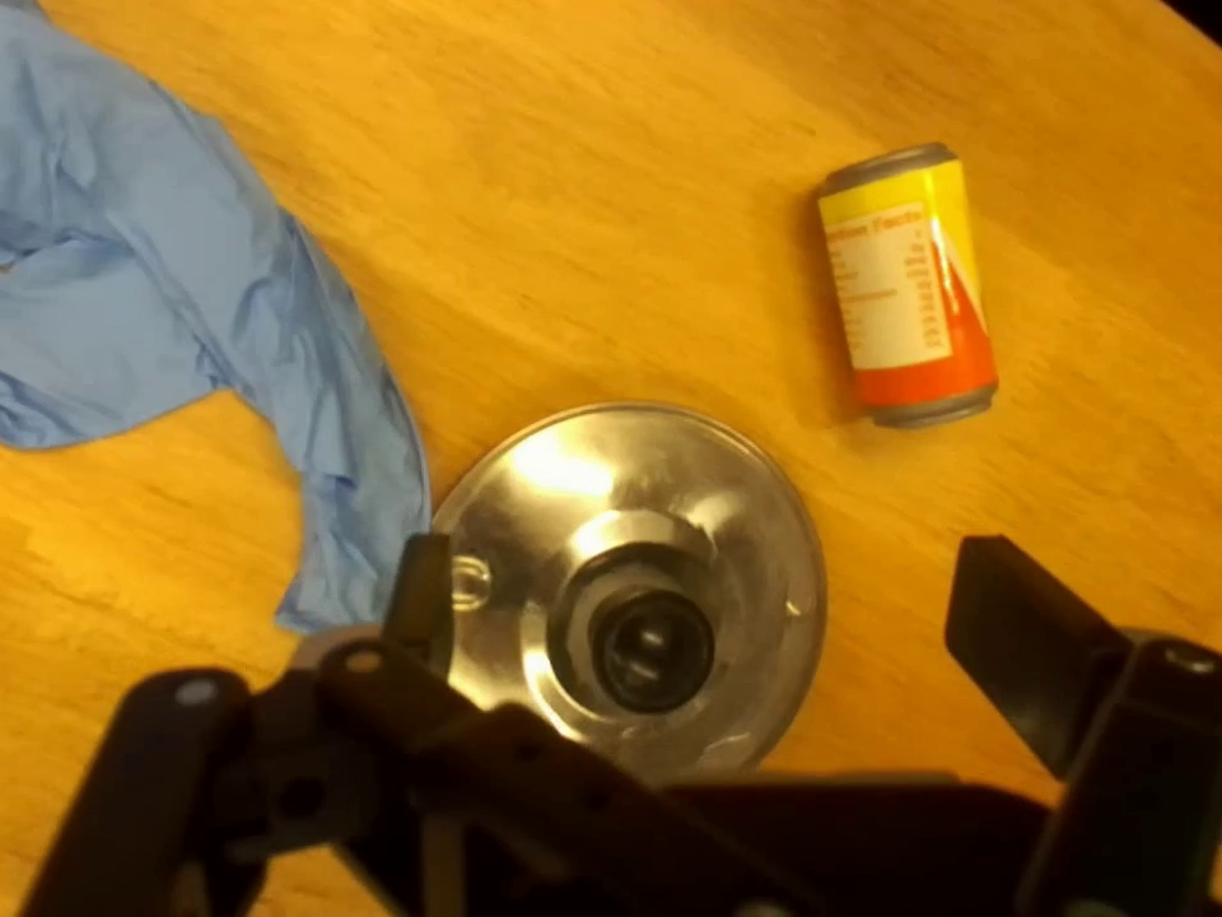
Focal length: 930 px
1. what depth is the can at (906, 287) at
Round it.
19 cm
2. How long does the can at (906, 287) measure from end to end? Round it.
6 cm
